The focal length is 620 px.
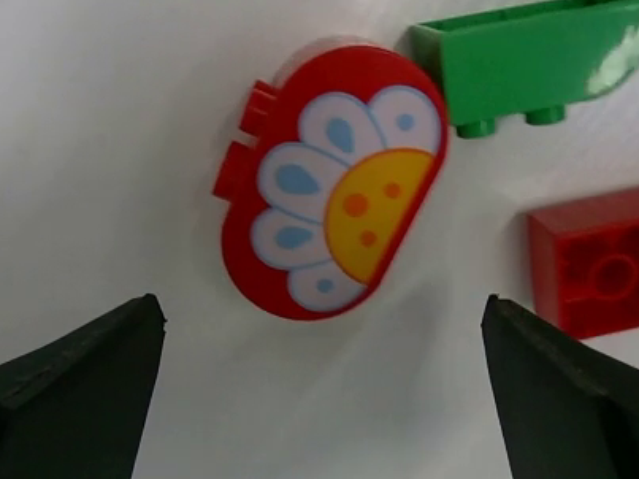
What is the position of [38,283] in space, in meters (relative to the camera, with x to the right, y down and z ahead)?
(-0.075, 0.012, 0.169)

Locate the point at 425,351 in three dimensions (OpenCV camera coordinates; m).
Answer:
(0.032, 0.033, 0.185)

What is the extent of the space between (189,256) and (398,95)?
7.5cm

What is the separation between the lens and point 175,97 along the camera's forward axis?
0.153m

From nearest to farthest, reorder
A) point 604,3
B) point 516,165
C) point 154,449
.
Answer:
point 604,3 → point 516,165 → point 154,449

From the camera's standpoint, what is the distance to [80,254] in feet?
0.548

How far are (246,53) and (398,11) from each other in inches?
1.50

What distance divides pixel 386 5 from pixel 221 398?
4.70 inches

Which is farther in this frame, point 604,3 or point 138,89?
point 138,89

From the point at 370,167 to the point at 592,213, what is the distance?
6.7 centimetres

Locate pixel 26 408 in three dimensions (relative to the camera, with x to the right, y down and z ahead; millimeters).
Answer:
(-42, 24, 90)

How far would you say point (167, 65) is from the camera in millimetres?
150

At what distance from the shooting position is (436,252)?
0.173 metres

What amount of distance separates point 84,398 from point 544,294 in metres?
0.119

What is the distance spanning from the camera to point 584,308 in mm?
162

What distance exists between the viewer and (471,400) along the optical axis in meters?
0.192

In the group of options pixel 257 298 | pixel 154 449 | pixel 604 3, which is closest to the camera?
pixel 604 3

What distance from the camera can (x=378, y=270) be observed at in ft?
0.463

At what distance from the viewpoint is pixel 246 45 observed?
15.0cm

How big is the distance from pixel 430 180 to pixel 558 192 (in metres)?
0.055

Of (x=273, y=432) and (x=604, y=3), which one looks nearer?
(x=604, y=3)

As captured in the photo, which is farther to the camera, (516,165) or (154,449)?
(154,449)

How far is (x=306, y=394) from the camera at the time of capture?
18.8 cm
